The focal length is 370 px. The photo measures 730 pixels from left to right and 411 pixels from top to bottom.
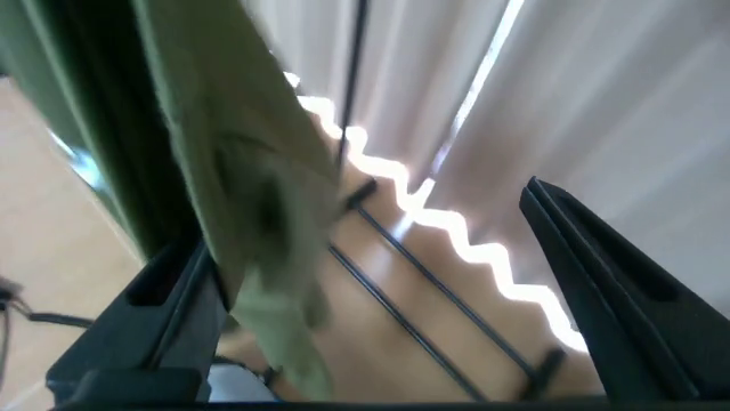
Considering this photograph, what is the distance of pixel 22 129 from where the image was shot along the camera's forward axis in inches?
49.76

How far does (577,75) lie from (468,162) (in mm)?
348

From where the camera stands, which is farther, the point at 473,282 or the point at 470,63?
the point at 473,282

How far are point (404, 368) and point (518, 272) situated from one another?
426 mm

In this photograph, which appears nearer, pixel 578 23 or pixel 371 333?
pixel 578 23

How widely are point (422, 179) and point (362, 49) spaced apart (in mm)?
409

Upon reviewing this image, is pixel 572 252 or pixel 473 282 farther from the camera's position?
pixel 473 282

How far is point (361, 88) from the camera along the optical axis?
42.27 inches

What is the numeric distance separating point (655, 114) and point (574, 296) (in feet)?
2.123

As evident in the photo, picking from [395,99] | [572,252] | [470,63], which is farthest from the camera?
[395,99]

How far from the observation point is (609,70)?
23.82 inches

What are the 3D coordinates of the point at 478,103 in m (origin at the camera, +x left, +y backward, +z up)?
(-0.253, -0.814, 0.233)

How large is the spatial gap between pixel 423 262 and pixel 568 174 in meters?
0.483

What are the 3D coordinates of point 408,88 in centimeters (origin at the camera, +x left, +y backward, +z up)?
(-11.3, -92.7, 30.2)

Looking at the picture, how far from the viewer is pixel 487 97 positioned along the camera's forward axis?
0.791 m

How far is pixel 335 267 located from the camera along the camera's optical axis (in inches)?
42.16

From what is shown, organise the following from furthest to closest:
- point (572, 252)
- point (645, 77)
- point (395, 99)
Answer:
point (395, 99)
point (645, 77)
point (572, 252)

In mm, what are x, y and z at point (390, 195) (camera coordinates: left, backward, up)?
(-88, -1210, 43)

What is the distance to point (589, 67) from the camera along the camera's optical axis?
62.3cm

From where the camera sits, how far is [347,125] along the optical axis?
3.933 ft

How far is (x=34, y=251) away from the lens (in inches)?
43.11

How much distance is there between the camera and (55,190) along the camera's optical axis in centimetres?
118.1

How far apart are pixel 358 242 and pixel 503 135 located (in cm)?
51.6
